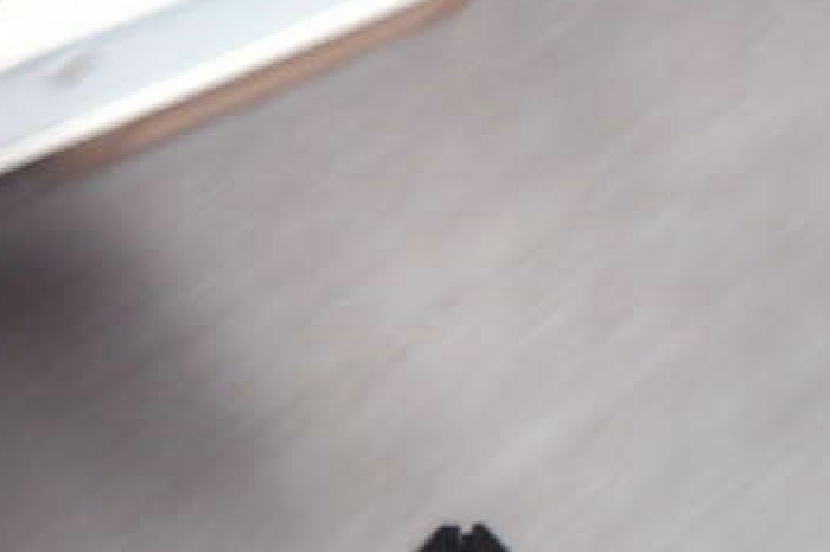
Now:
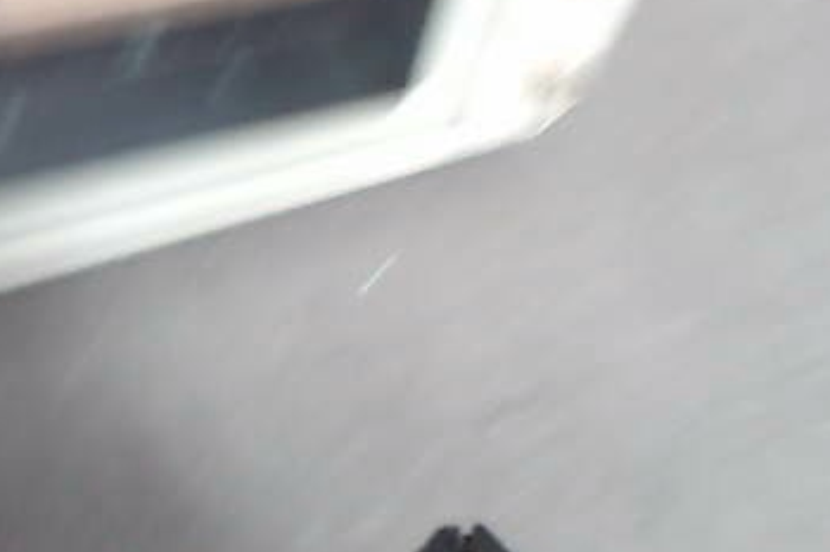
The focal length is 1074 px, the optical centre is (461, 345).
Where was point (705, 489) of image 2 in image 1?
[790, 24]
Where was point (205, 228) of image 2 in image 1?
out of view
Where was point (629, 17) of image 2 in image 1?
out of view
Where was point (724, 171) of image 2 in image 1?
out of view
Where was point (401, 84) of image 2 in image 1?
out of view
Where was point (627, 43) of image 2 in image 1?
out of view
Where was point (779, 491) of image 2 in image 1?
out of view
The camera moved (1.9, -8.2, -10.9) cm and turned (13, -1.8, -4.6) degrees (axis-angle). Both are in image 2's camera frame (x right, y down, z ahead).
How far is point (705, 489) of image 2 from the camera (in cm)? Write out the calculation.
Match in image 1: (790, 24)
Lens distortion: small
Without the rotation = (790, 24) rotated by (-13, 1.8, 4.6) degrees = (829, 302)
Shift in y = 302 - 489 = -187 px
Pixels from centre = 302 - 345 = -43 px
Depth = (focal length * move down - pixels from centre * move ahead) / shift = (1074 * (-8.2) - (-43) * (-10.9)) / (-187) = (-8806.8 - 468.7) / (-187) = -9275.5 / (-187) = 49.6 cm
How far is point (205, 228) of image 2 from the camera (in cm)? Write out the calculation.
Match in image 1: out of view, so can't triangulate
Depth ~ 47.9 cm
